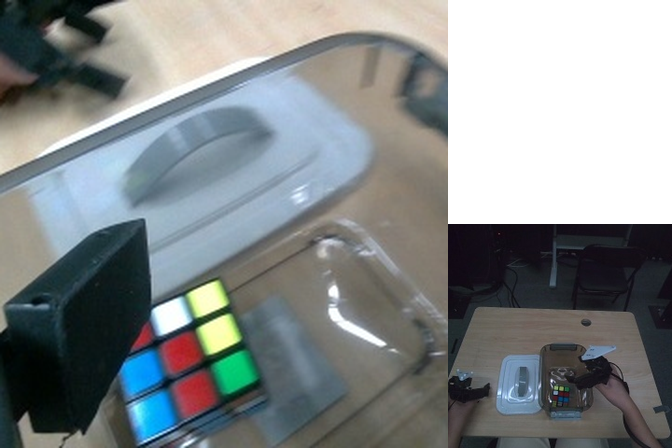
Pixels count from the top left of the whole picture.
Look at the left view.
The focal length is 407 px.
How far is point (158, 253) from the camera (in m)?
0.277
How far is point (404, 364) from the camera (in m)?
0.233
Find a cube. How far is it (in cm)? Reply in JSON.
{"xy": [187, 361], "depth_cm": 20.9}
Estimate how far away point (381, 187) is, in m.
0.303
